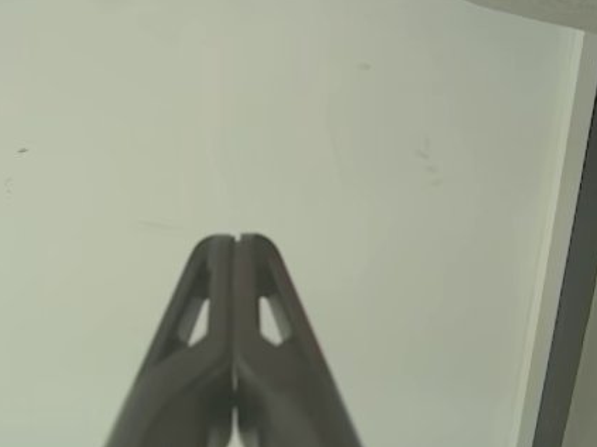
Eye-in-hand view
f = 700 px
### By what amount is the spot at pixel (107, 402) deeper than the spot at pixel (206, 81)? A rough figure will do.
About 13 centimetres.

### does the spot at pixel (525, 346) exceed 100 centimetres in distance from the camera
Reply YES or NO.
NO.

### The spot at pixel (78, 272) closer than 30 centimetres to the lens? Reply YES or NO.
NO.

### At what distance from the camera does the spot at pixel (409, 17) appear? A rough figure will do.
About 62 centimetres.

